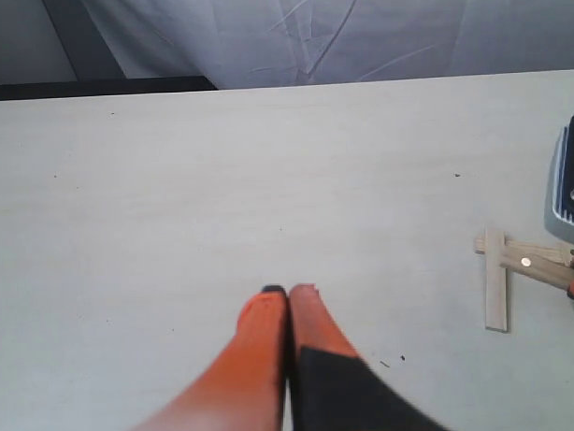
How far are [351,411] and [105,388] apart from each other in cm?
40.8

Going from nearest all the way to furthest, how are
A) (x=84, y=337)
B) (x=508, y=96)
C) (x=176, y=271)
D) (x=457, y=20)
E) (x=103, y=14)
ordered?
(x=84, y=337) < (x=176, y=271) < (x=508, y=96) < (x=457, y=20) < (x=103, y=14)

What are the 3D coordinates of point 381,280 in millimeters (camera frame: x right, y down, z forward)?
(97, 65, 473)

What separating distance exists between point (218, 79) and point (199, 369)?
60.3 centimetres

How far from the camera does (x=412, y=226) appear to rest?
0.513m

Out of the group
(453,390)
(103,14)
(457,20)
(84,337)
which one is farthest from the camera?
(103,14)

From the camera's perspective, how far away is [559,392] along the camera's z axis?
0.404 meters

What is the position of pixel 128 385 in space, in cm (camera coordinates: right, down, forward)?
(-14.0, 15.0, 41.7)

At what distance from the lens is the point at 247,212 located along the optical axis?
0.531 meters

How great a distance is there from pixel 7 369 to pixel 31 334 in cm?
3.5

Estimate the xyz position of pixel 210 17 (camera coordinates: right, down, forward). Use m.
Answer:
(-0.126, -0.327, 0.749)

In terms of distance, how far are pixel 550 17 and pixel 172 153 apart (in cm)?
63.9

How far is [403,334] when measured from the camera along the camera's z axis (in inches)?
17.23

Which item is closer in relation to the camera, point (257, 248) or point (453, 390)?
point (453, 390)

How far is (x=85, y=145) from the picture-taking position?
0.608 meters

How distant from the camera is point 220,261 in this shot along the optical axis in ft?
1.614

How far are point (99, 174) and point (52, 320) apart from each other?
194 millimetres

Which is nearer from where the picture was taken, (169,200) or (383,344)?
(383,344)

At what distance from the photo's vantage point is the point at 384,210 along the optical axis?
0.528m

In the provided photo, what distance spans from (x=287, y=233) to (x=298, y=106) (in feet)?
0.729

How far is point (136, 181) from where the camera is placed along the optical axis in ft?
1.856

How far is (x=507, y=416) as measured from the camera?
15.46 inches

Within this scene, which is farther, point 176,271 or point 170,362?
point 176,271
